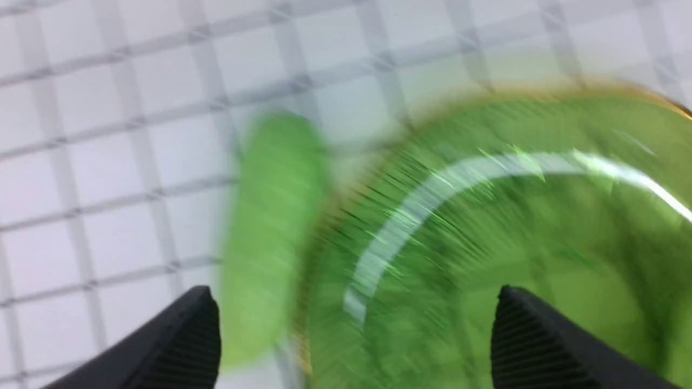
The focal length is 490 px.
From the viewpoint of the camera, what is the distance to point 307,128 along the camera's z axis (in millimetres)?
254

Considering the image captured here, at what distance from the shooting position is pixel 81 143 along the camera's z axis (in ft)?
0.878

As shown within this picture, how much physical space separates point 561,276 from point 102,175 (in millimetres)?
247

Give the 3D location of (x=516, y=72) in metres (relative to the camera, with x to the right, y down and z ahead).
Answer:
(0.090, -0.069, 0.263)

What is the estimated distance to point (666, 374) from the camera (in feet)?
0.772

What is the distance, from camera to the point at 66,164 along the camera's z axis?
0.267 m

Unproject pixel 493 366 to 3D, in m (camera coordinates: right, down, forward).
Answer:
(0.035, 0.040, 0.119)

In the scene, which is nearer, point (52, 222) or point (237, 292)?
point (237, 292)

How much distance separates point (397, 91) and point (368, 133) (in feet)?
0.091

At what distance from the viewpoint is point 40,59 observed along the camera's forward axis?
0.889ft

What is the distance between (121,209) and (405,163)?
6.08 inches

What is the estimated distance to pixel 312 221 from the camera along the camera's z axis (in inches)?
9.32

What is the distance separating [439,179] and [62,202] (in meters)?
0.203

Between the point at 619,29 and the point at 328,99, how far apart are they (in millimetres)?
162

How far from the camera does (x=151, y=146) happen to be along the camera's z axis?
26.6cm

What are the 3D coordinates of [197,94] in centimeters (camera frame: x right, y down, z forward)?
(-8.2, -5.8, 26.7)

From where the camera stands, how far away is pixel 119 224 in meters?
0.265

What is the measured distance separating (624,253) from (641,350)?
48 mm

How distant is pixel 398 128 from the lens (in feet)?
0.861
